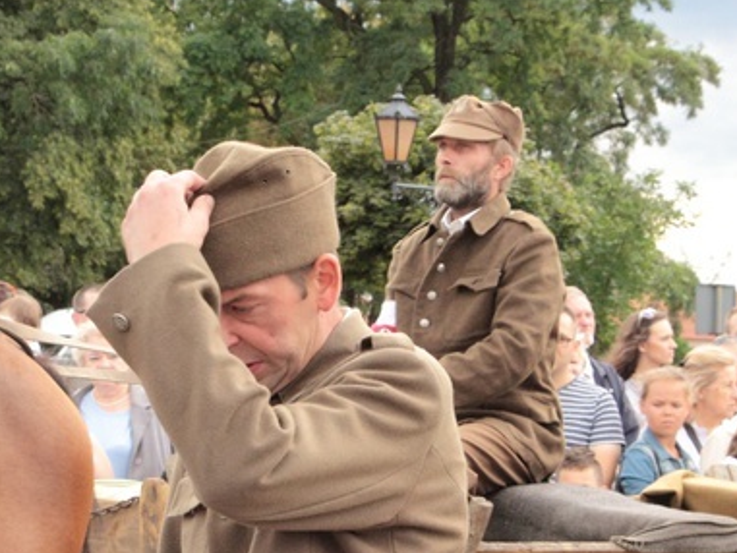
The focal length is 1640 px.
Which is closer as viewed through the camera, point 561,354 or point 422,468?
point 422,468

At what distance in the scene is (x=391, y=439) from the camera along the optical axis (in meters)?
1.96

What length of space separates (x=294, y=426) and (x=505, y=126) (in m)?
2.99

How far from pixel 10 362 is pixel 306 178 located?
97.4 inches

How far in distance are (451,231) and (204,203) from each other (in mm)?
2758

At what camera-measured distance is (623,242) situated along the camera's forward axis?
30727 millimetres

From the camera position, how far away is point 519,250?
15.2 ft

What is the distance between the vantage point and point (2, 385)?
4.26 m

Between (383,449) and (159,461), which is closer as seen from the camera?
(383,449)

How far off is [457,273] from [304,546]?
278 centimetres

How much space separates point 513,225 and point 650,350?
3.80 meters

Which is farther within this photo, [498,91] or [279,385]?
[498,91]

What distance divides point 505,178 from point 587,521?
3.81 ft

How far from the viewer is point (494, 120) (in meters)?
4.76

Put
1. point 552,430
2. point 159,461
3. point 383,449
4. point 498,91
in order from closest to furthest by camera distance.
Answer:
point 383,449 < point 552,430 < point 159,461 < point 498,91

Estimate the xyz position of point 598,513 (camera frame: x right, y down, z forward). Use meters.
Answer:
(0.57, 0.58, 4.02)

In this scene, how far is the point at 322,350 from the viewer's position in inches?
83.5

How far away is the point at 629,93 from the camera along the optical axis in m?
34.9

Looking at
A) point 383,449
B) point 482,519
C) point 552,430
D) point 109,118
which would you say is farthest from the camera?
point 109,118

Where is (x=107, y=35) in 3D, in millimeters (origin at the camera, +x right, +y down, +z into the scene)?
(-4163, -3835, 26316)

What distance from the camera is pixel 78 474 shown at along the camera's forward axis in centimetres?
434

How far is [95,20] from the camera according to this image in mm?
27868

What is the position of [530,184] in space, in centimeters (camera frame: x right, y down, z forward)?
(182, -103, 1839)
